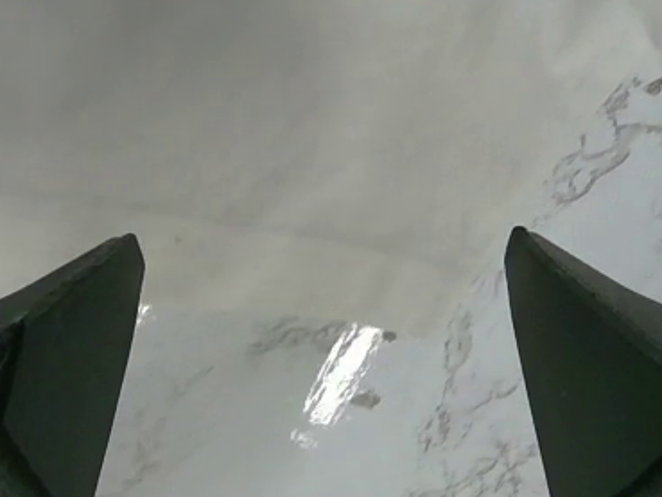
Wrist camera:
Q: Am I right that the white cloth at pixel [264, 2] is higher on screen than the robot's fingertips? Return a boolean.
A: True
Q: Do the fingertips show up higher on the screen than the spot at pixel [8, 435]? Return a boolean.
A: True
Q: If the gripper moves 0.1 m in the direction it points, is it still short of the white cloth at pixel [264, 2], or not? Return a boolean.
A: False
